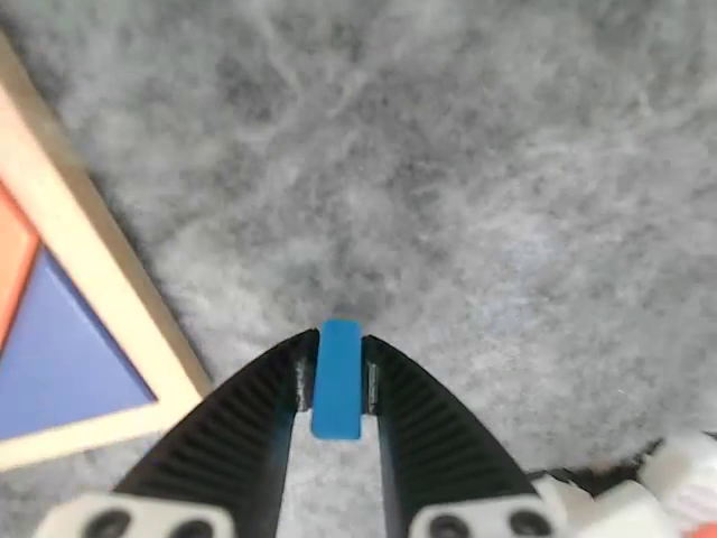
is the spot at [577, 104] further away than 20 centimeters from cam
Write 1 for yes and 0 for no.

0

At what distance from the camera does the spot at [565, 30] appear in cm? Answer in a sentence.

The spot at [565, 30] sits about 9.8 centimeters away.

Farther one, the spot at [214, 346] or the spot at [61, 307]? Answer in a sentence.

The spot at [214, 346] is more distant.

Find the distance between the spot at [607, 58] and the camera. [cm] Answer in a sentence.

That's 10.2 centimeters.

From the viewpoint of this shot, is the spot at [499, 74] under 19 centimeters away? Write 1 for yes and 0 for no.

1

